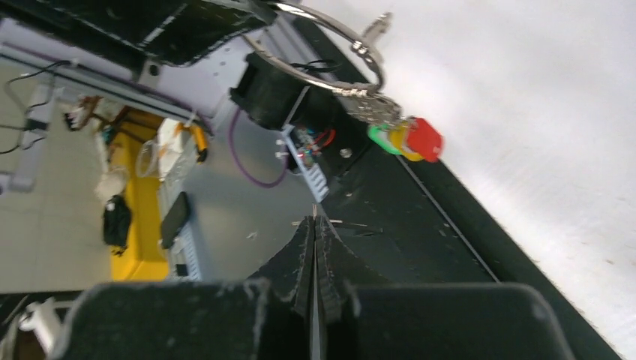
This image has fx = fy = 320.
The real-world distance between the point at (319, 273) and the point at (46, 181) is approximately two hundred ninety-one centimetres.
The point at (115, 211) has a depth from the camera of two hundred seventeen centimetres.
Straight-line distance, the point at (47, 115) to the point at (477, 175): sixty-seven centimetres.
Relative to the camera, the point at (46, 181) is deeper than the point at (477, 175) by one hundred ninety-four centimetres.
